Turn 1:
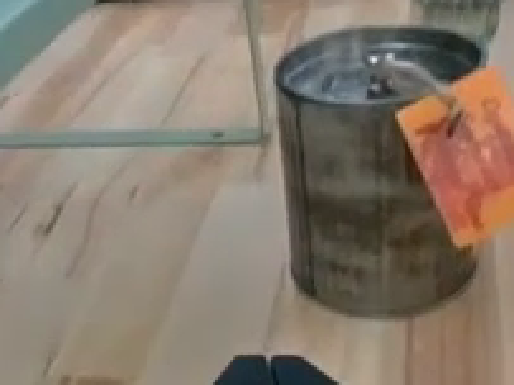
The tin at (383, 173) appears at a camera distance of 0.29m.
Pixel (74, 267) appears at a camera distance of 0.38m.
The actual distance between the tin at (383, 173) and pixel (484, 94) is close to 0.04m.
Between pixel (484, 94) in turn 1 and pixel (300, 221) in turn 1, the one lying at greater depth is pixel (300, 221) in turn 1.
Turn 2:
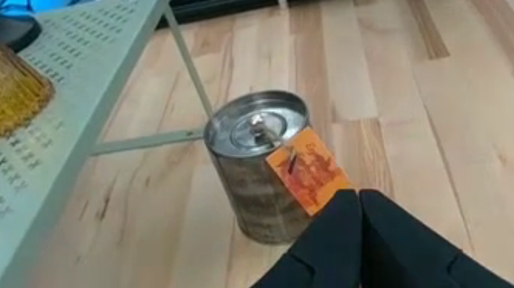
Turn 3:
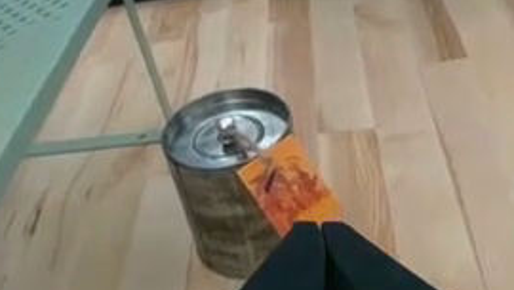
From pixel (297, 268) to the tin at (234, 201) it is 0.25m.
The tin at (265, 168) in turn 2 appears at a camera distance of 0.33m.
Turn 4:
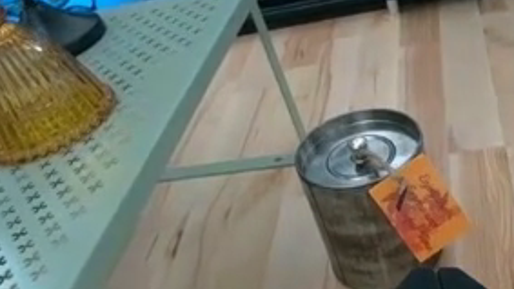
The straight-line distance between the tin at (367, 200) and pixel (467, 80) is 0.27m.
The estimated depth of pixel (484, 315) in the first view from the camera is 0.32m.
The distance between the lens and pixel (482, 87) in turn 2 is 0.46m.
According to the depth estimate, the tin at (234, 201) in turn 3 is 0.34m from the camera.
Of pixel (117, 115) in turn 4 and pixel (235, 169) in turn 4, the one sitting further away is pixel (235, 169) in turn 4.
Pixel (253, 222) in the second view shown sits 0.38m from the camera.
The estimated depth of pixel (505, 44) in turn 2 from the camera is 0.51m.
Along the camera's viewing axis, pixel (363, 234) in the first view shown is 0.30m out.
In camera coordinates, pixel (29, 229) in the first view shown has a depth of 0.41m.
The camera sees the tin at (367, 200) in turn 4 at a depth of 0.31m.
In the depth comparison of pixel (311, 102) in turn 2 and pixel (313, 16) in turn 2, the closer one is pixel (311, 102) in turn 2.
